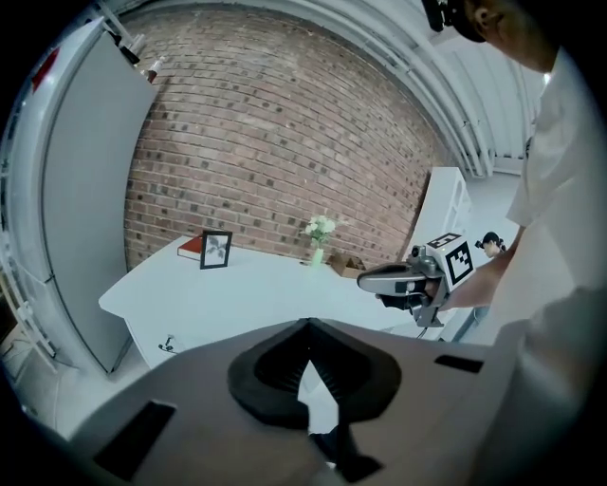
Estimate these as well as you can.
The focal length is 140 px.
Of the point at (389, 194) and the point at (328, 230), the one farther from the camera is the point at (389, 194).
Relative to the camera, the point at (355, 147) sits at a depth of 81.6 cm.
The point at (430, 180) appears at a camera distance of 104.2 cm.
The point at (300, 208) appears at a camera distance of 84.6 cm.
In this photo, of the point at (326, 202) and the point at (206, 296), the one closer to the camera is the point at (206, 296).
